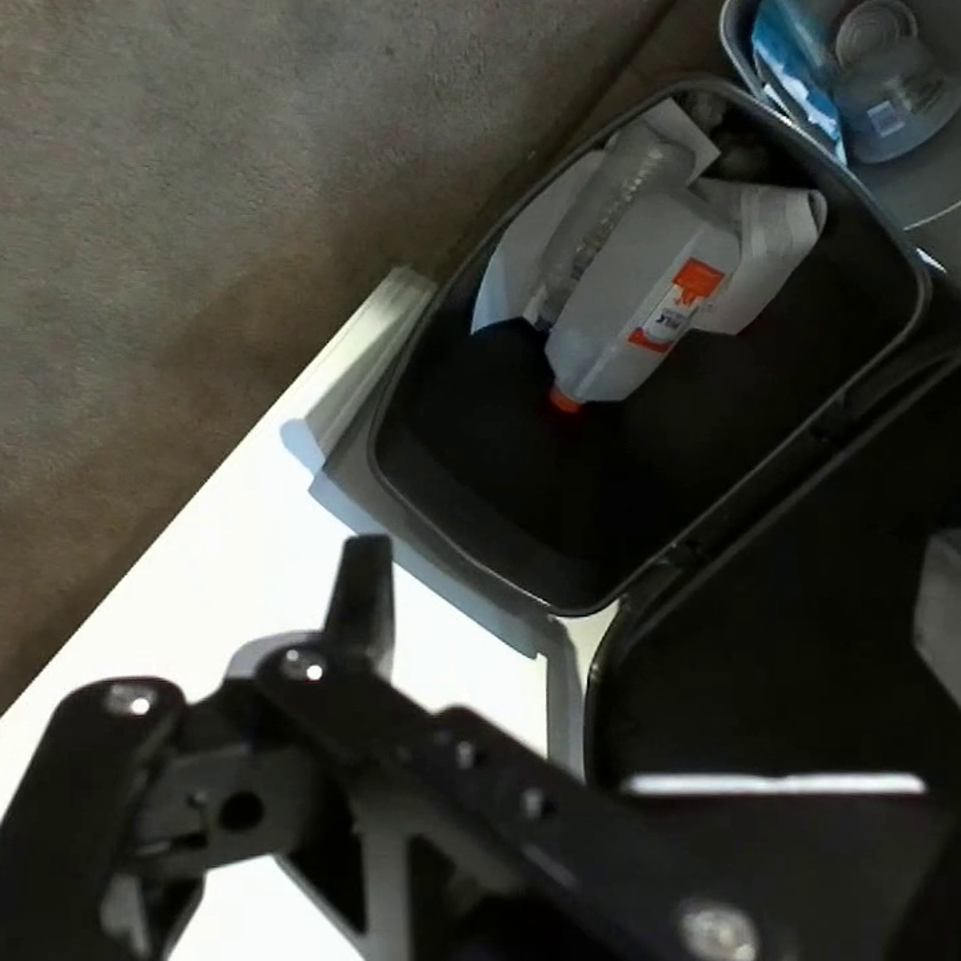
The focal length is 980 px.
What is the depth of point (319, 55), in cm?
116.6
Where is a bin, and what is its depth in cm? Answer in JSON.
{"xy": [639, 505], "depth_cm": 85.1}
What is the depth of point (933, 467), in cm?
63.3
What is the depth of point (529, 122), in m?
1.17
